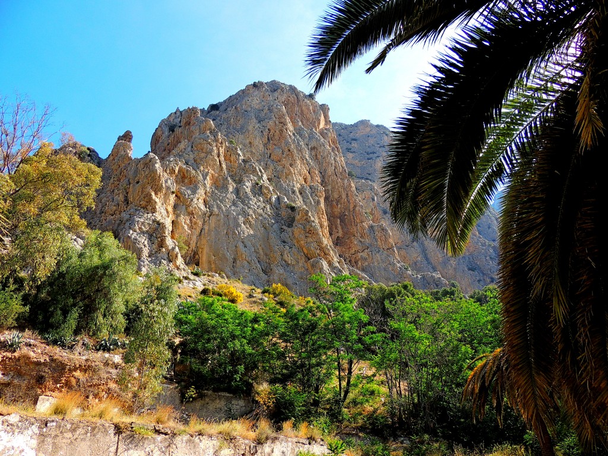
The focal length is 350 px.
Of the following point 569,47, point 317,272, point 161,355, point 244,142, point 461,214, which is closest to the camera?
point 569,47

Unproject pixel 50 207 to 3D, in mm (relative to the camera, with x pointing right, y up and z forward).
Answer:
(-8867, 717, 12406)

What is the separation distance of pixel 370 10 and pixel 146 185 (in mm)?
33469

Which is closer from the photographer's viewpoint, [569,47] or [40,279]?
[569,47]

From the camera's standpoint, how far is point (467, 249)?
74.2m

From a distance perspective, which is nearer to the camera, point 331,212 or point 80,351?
point 80,351

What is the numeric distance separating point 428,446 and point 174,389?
352 inches

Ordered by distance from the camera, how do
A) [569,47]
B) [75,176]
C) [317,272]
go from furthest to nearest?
[317,272]
[75,176]
[569,47]

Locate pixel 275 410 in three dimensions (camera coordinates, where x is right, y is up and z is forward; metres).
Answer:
(-1.04, -6.61, 12.83)

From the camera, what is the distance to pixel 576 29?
318 centimetres

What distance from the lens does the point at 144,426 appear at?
773 centimetres

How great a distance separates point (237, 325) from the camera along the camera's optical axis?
14.6 m

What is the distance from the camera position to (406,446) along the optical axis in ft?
42.2

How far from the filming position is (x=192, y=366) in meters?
12.9

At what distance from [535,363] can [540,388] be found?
0.23 m

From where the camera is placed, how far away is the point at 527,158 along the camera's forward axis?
4102mm

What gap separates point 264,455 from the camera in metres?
9.20

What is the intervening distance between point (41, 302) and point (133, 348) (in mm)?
4433

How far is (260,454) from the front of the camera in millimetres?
9156

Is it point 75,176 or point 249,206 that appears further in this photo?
point 249,206

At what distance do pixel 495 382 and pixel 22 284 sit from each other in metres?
14.6

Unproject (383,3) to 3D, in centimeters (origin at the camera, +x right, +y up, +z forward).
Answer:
(91, 256, 404)

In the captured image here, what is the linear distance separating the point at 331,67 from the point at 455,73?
1.46 m
